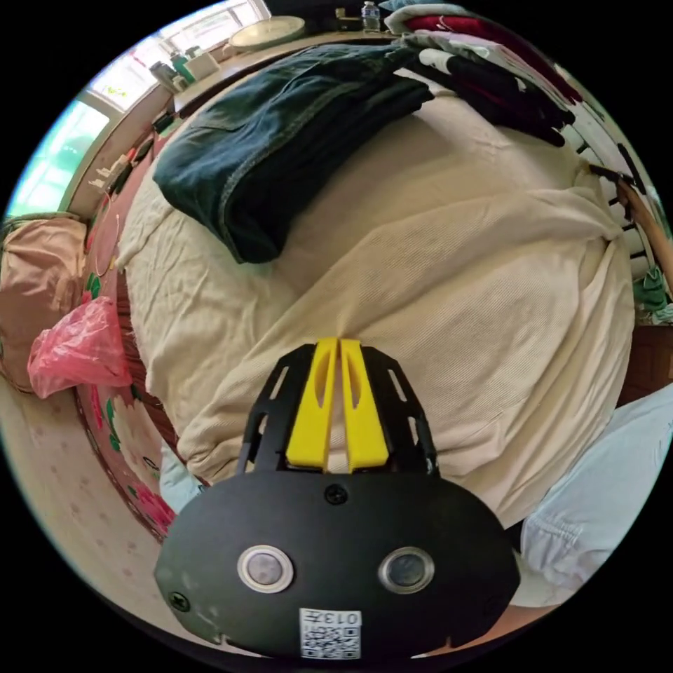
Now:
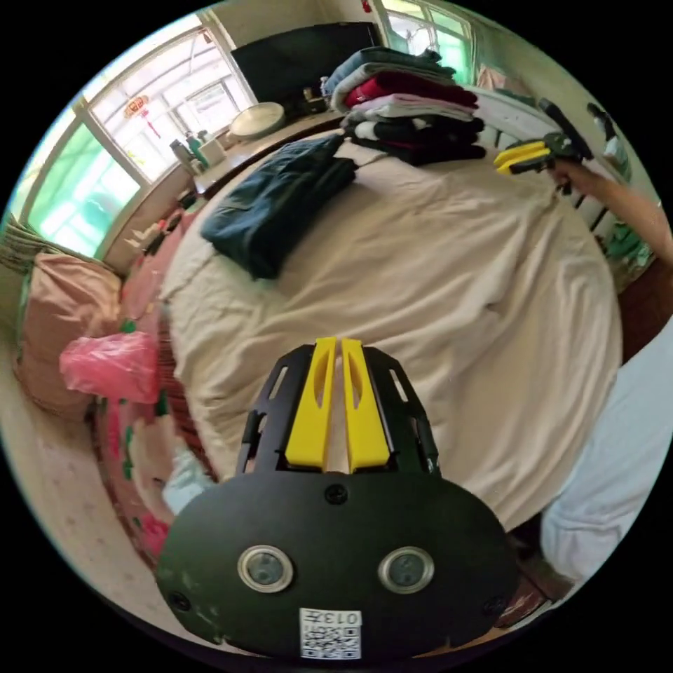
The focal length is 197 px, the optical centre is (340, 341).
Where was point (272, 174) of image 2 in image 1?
[285, 78]
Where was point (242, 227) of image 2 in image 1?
[223, 164]
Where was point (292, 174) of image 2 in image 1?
[325, 79]
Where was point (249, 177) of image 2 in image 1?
[246, 83]
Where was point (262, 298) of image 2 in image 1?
[255, 290]
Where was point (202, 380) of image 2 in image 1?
[181, 396]
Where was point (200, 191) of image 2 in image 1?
[177, 109]
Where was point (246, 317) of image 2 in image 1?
[231, 317]
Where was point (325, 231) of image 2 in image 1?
[369, 182]
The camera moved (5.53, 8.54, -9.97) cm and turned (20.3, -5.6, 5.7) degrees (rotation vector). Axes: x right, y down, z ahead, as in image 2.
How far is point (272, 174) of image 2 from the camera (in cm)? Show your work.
In image 1: (285, 78)
Lens distortion: too large to triangulate
Estimated depth: about 27.7 cm
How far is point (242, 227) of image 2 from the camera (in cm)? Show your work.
In image 1: (223, 164)
Lens distortion: too large to triangulate
Estimated depth: about 23.4 cm
